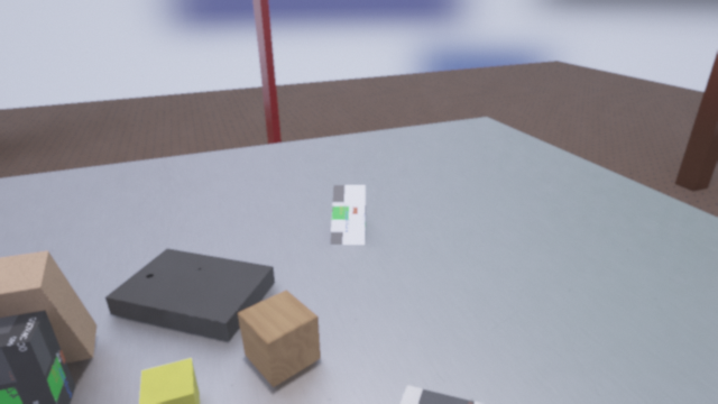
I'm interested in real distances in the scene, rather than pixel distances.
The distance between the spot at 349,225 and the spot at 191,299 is 0.242 m.
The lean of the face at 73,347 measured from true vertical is 21°.
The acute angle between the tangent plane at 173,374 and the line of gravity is 90°.
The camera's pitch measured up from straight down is 64°.
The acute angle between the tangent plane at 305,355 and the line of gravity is 0°.
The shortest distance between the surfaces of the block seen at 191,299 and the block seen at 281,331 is 0.028 m.
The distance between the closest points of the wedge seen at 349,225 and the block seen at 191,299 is 0.107 m.
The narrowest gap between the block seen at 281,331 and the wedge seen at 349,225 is 0.174 m.
